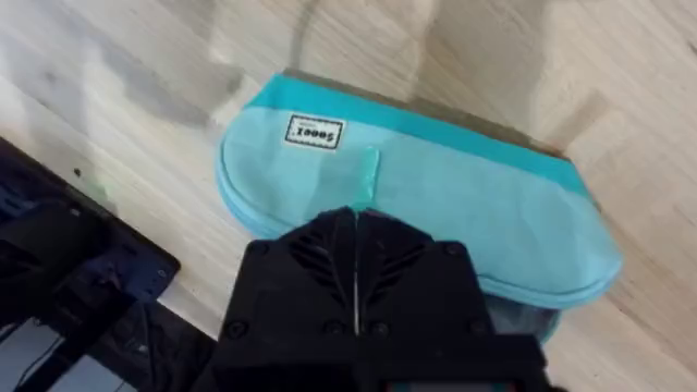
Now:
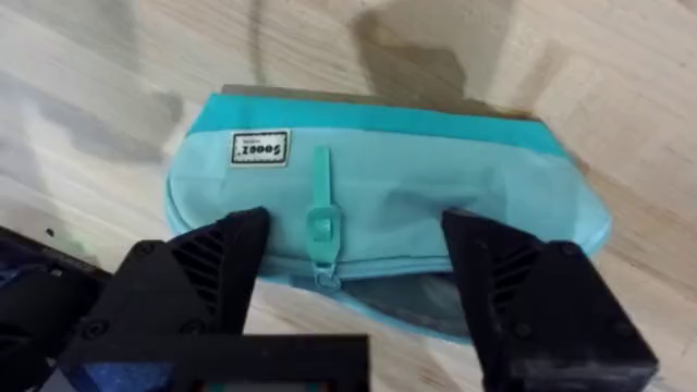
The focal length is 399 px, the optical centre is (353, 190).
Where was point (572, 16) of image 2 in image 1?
[619, 74]
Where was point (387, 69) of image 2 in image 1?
[442, 85]
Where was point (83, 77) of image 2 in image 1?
[153, 33]
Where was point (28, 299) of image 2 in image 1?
[46, 232]
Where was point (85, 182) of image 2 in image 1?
[126, 131]
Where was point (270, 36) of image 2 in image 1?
[342, 33]
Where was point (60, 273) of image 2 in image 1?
[78, 214]
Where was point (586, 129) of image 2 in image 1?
[608, 176]
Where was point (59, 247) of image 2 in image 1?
[81, 188]
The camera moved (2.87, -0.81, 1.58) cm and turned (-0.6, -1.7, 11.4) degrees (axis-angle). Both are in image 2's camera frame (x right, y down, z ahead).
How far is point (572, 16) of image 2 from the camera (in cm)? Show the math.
In image 1: (619, 74)
Lens distortion: small
Without the rotation = (619, 74) rotated by (0.6, 1.7, -11.4) degrees = (608, 14)
Disparity in x = 608 - 572 = 36 px
Pixels from centre = 608 - 353 = 255 px
Depth = (focal length * move right - pixels from centre * move ahead) / disparity = (399 * 2.87 - 255 * 1.58) / 36 = (1145.13 - 402.9) / 36 = 742.23 / 36 = 20.6 cm
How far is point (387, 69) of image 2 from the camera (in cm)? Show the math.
In image 1: (442, 85)
Lens distortion: small
Without the rotation = (442, 85) rotated by (0.6, 1.7, -11.4) degrees = (432, 63)
Disparity in x = 432 - 387 = 45 px
Pixels from centre = 432 - 353 = 79 px
Depth = (focal length * move right - pixels from centre * move ahead) / disparity = (399 * 2.87 - 79 * 1.58) / 45 = (1145.13 - 124.82) / 45 = 1020.31 / 45 = 22.7 cm
